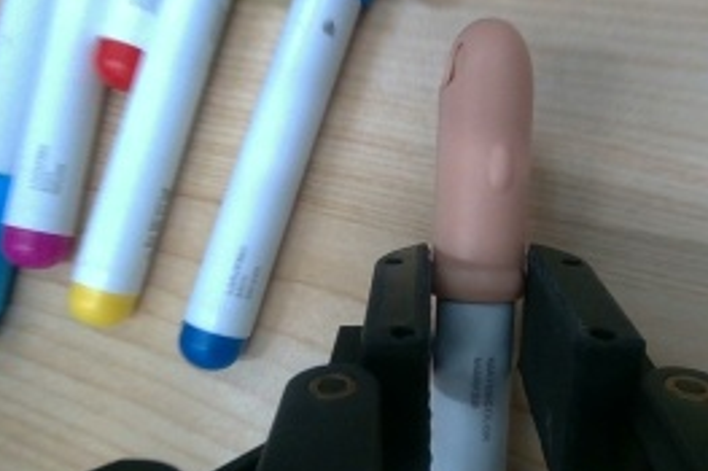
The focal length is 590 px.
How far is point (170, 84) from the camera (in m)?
0.14
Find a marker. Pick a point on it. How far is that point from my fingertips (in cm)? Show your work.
Where the fingertips would meet: at (465, 305), depth: about 11.2 cm
Marker: at (313, 17), depth: about 12.6 cm
Ahead = object depth - fingertip depth = 12.6 - 11.2 = 1.4 cm
Right of the fingertips: about -3.2 cm
Down from the fingertips: about -6.1 cm
Straight-line distance = sqrt(ahead^2 + right^2 + down^2) = sqrt(1.4^2 + (-3.2)^2 + (-6.1)^2) = 7.0 cm
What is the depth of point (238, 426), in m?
0.14
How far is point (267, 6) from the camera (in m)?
0.15
